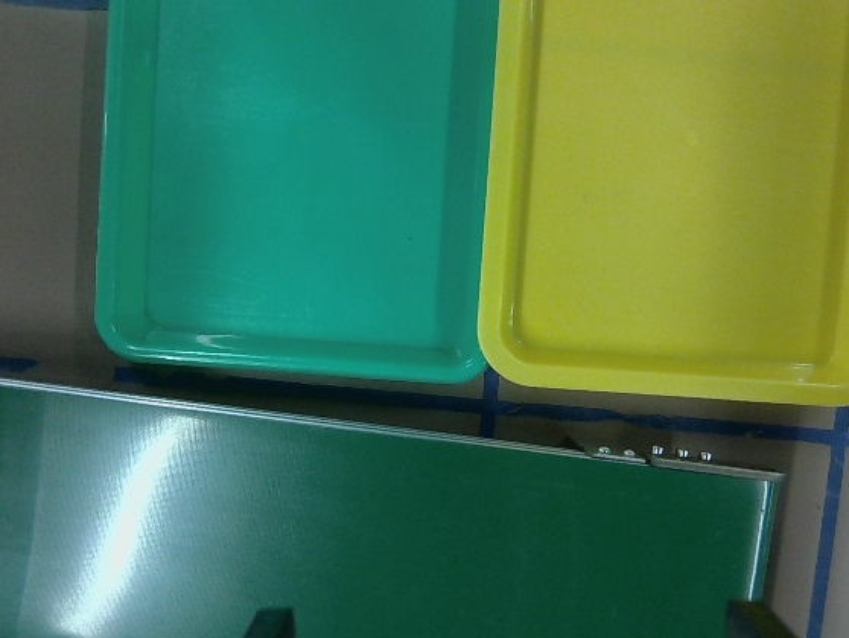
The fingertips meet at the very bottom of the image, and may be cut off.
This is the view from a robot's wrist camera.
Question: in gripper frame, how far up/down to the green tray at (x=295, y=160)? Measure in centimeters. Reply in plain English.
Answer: The TCP, moving up or down in the gripper's own frame to center on the green tray at (x=295, y=160), needs to go 16.4 cm up.

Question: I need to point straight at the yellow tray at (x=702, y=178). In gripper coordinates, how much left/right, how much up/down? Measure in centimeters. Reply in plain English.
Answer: In the gripper's frame, pointing the fingers straight at the yellow tray at (x=702, y=178) calls for a shift of 15.1 cm to the right and 15.3 cm up.

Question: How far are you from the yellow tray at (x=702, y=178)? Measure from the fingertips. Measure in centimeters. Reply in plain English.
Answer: The distance from the fingertips to the yellow tray at (x=702, y=178) is 38.4 cm.

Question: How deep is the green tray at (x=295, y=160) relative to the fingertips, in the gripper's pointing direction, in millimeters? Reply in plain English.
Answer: Along the tool axis, the green tray at (x=295, y=160) sits beyond the tool tip by 316 mm.

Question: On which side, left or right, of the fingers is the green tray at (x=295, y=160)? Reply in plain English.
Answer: Relative to the gripper, the green tray at (x=295, y=160) is on the left.

